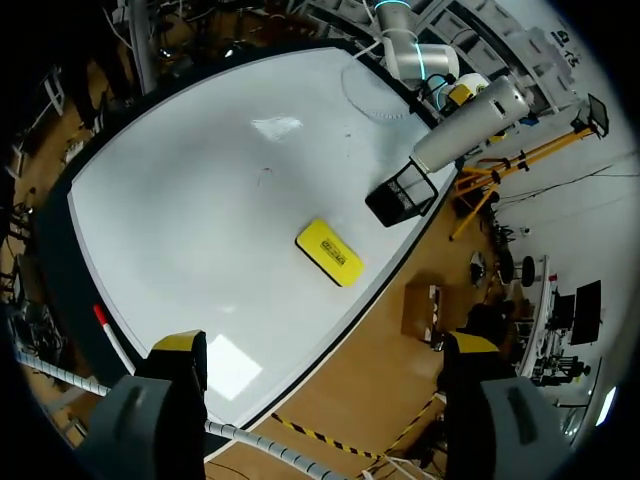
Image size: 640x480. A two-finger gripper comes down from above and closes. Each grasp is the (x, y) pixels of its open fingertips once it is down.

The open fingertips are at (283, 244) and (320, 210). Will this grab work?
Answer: No

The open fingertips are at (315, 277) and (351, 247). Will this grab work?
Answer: Yes

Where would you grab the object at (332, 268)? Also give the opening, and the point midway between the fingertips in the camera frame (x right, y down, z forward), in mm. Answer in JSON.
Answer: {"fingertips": [[309, 271], [346, 240]], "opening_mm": 83, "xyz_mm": [5, 17, 335]}

